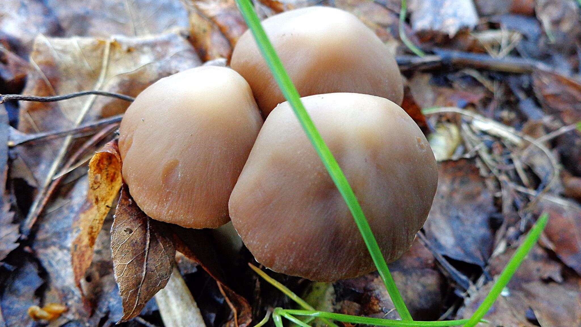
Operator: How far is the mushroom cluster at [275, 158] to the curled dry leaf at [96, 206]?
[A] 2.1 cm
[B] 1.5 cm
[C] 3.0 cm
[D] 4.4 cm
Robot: D
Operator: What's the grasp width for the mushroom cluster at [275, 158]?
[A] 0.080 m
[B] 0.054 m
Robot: B
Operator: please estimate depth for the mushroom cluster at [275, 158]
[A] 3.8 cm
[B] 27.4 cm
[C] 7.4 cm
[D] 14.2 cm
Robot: C
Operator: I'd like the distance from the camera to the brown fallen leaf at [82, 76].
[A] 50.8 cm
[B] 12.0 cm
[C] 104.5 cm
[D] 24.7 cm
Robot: B
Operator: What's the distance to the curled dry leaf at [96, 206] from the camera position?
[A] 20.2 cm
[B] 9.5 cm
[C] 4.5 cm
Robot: B
